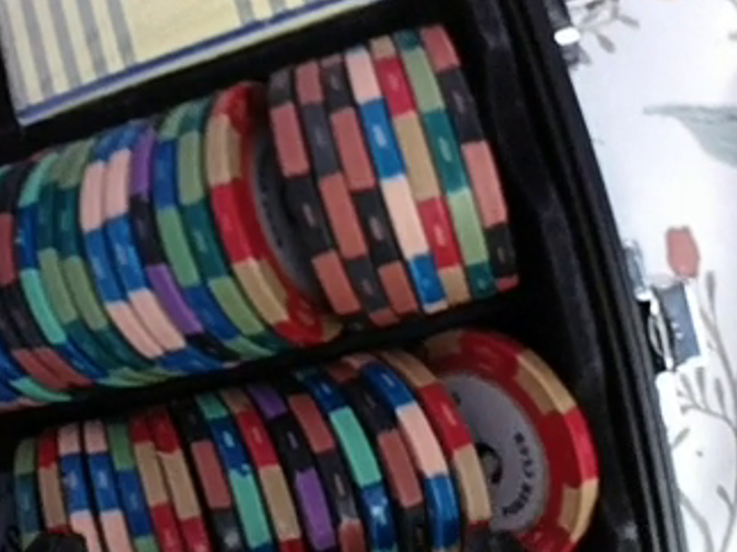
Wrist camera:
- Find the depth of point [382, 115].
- about 92 mm
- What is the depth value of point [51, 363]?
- about 104 mm
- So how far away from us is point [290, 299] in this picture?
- about 100 mm
